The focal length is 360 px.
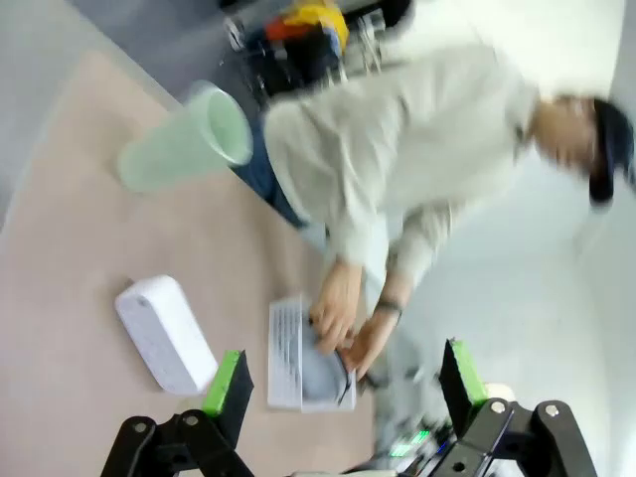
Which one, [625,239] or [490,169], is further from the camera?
[625,239]

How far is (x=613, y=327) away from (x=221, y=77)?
3.694 meters

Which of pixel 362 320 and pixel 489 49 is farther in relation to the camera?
pixel 362 320

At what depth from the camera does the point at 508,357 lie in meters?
3.025

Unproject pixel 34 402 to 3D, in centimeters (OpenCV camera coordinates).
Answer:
(-26.8, 15.0, 24.0)

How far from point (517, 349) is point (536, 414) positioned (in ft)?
11.789

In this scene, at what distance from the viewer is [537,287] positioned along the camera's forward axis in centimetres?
307.5

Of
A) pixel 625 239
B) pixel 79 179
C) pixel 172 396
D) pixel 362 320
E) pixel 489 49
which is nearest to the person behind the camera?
pixel 79 179

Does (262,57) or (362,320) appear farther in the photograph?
(262,57)

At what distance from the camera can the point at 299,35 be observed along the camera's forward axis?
210.6 centimetres

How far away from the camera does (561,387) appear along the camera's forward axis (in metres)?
2.657

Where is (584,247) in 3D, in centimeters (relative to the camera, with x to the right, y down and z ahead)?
(253.5, 3.7, 276.8)

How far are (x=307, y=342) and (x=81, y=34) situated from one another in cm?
164.5

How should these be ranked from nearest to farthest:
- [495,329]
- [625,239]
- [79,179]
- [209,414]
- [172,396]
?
[209,414] < [79,179] < [172,396] < [625,239] < [495,329]

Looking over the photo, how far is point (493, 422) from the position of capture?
0.082 metres

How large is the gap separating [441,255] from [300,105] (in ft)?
9.836

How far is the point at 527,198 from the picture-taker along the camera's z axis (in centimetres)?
254.5

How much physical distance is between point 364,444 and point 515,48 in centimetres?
272.5

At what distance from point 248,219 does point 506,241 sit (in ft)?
10.158

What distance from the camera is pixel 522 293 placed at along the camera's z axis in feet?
10.292

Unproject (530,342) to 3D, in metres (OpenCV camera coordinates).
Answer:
(2.038, 0.944, 2.962)

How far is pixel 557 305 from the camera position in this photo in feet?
9.568

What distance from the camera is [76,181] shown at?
0.345 m
